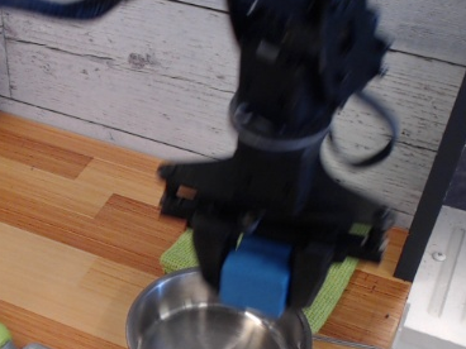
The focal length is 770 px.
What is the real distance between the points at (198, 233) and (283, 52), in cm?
10.5
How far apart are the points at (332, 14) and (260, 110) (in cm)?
5.7
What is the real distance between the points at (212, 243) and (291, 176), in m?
0.058
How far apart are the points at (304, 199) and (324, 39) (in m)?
0.094
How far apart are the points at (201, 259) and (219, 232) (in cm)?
2.4
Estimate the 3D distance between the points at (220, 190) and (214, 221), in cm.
1.8
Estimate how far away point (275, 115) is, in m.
0.290
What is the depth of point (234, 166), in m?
0.349
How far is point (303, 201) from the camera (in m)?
0.333
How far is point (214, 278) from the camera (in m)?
0.378
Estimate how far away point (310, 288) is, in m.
0.356
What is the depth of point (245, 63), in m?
0.285
